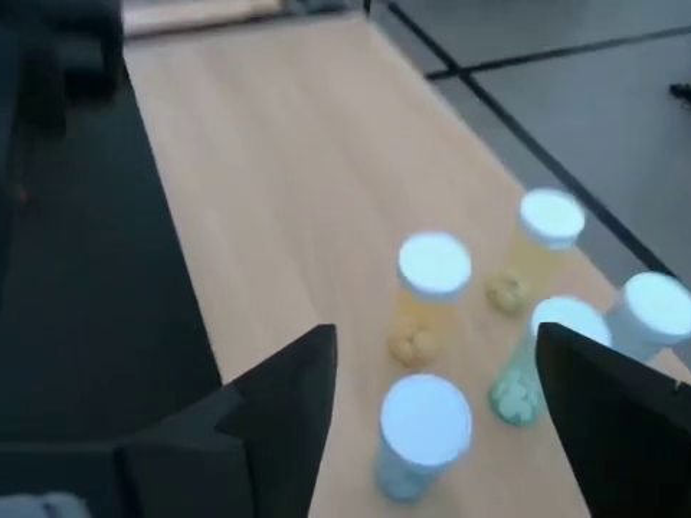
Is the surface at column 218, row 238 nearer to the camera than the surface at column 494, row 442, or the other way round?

surface at column 494, row 442

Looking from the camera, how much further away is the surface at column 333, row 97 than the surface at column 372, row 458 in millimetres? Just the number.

147

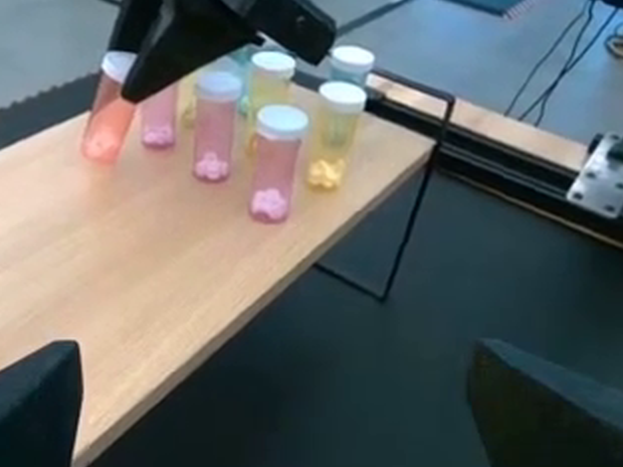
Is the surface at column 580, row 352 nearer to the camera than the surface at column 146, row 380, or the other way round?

surface at column 146, row 380

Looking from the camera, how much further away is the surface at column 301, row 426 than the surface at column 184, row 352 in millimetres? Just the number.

154

